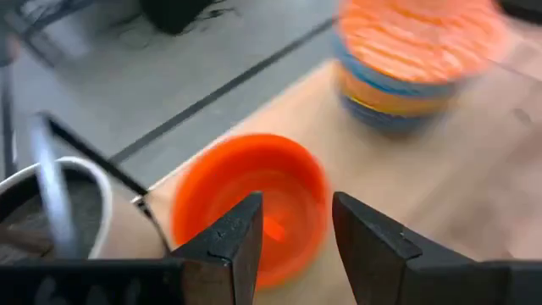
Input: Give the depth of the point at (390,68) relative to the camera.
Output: roughly 0.207 m
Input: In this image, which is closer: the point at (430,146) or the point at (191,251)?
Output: the point at (191,251)
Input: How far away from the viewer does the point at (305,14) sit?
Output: roughly 2.079 m
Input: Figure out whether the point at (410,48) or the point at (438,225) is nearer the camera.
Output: the point at (410,48)
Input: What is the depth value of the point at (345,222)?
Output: roughly 0.089 m
